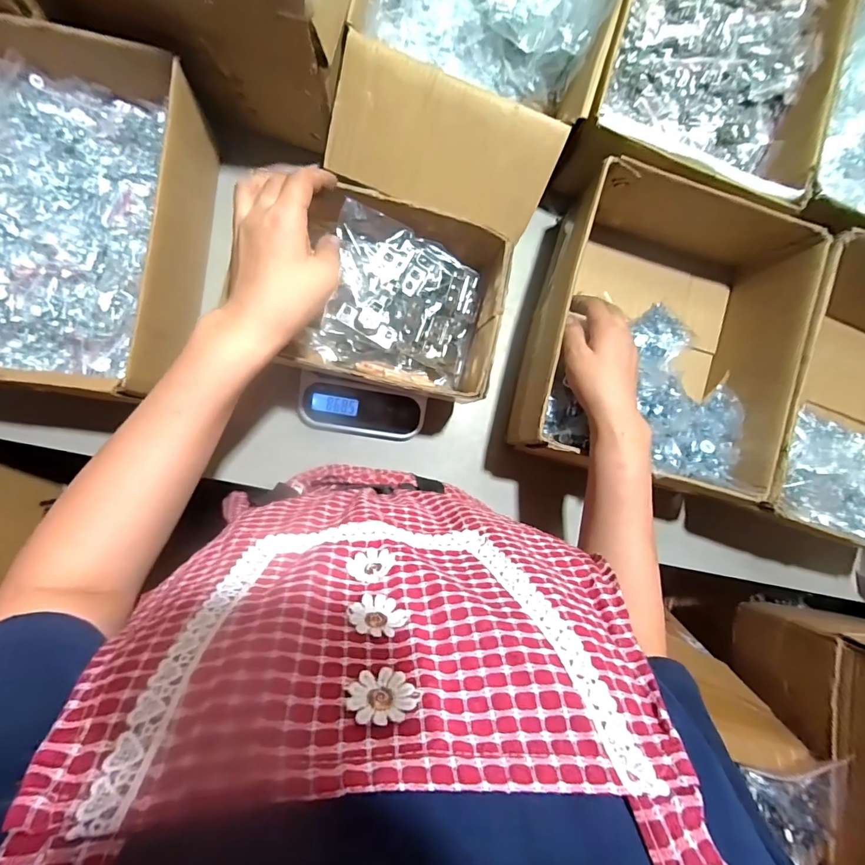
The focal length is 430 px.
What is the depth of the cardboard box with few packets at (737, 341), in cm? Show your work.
Opposite edges: (653, 168), (582, 463)
Real size: about 35.6 cm
Size in the image = sqrt((653 - 582)^2 + (463 - 168)^2) = 303 px
Distance from the camera = focal length * real size / size in the image = 430 * 35.6 / 303 = 50.5 cm
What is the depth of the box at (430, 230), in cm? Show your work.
Opposite edges: (308, 229), (510, 275)
Real size: about 21.3 cm
Size in the image = sqrt((510 - 308)^2 + (275 - 229)^2) = 207 px
Distance from the camera = focal length * real size / size in the image = 430 * 21.3 / 207 = 44.2 cm
